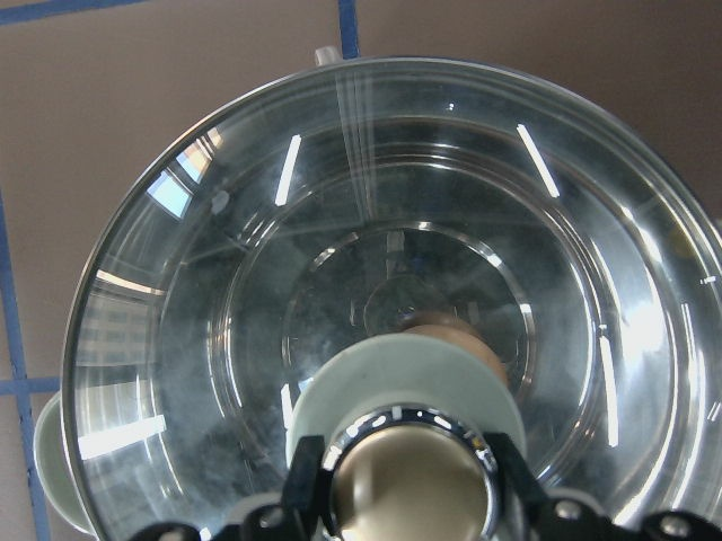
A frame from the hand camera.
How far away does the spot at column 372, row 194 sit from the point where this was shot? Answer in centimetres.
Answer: I'd say 25.0 cm.
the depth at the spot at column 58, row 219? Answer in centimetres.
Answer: The camera is 33.4 cm from the spot at column 58, row 219.
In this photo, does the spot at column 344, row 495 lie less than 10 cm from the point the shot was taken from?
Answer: nope
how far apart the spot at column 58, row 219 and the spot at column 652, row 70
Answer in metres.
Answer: 0.372 m or so.
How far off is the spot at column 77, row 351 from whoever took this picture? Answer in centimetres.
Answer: About 18.9 cm.
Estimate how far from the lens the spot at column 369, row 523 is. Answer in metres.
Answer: About 0.130 m from the camera.
